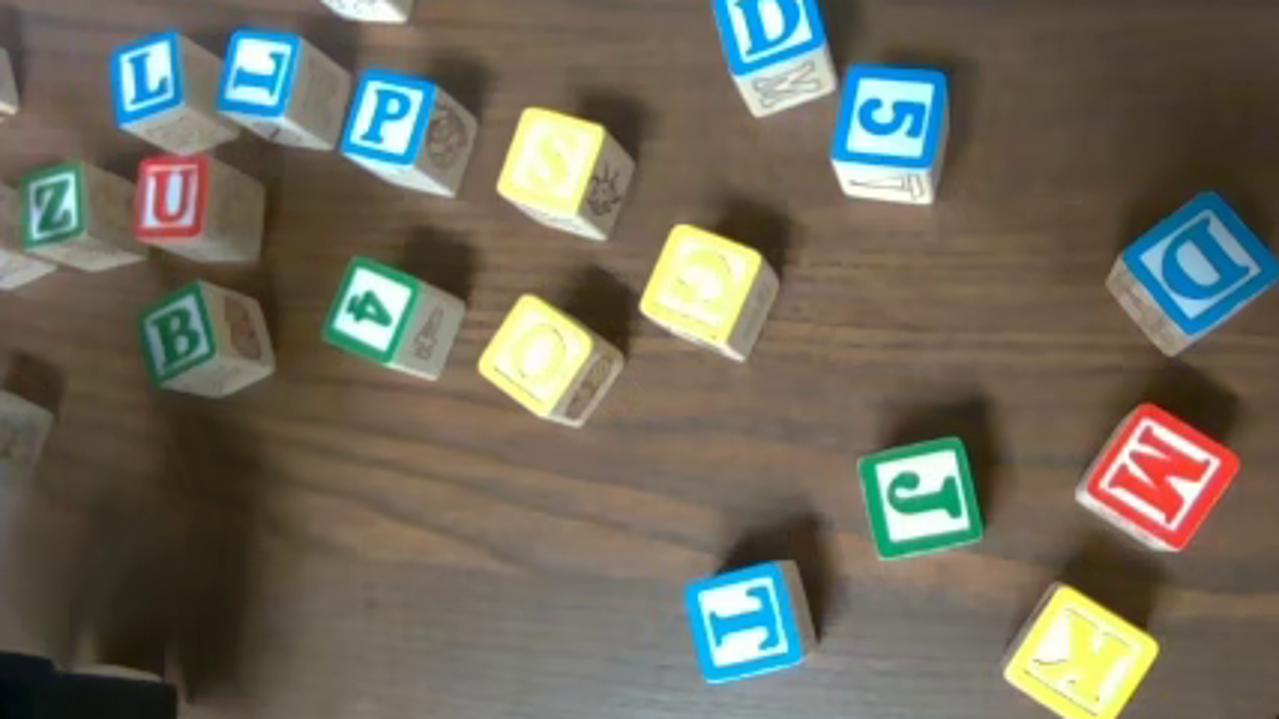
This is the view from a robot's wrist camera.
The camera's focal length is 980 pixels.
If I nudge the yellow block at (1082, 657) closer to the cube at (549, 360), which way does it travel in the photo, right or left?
left
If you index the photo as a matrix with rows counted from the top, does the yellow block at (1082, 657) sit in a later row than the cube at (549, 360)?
yes
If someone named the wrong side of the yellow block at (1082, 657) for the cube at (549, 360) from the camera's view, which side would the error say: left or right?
right
